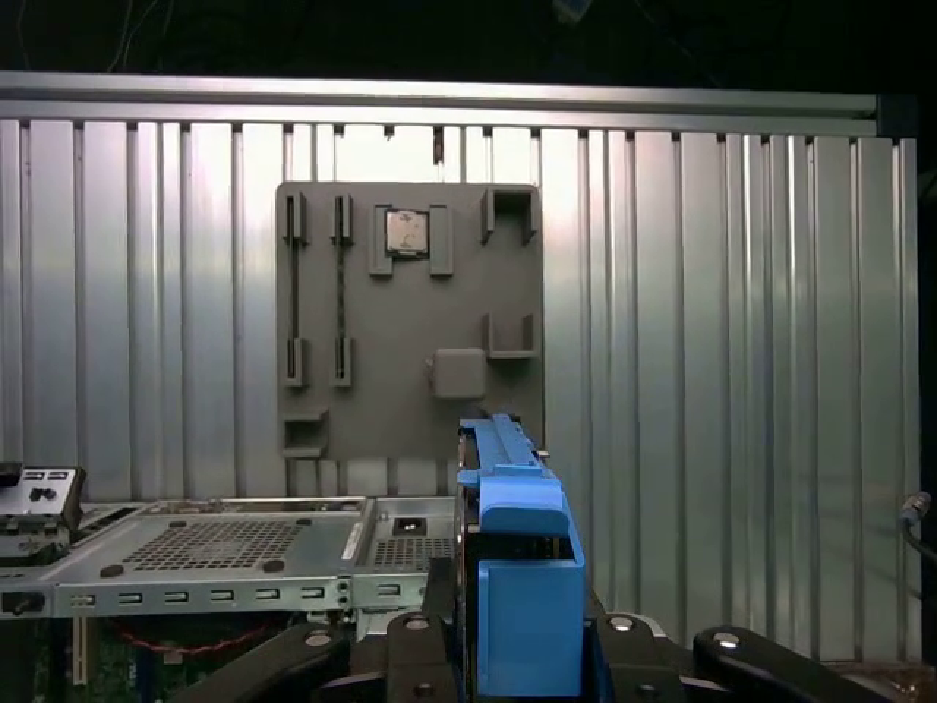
Query: Which is closer to the camera if you compare the grey fixture plate at 412,293 and the disk at 516,563?
Result: the disk
Query: Can you estimate how wide the grey fixture plate at 412,293 actually is?
Result: 204 mm
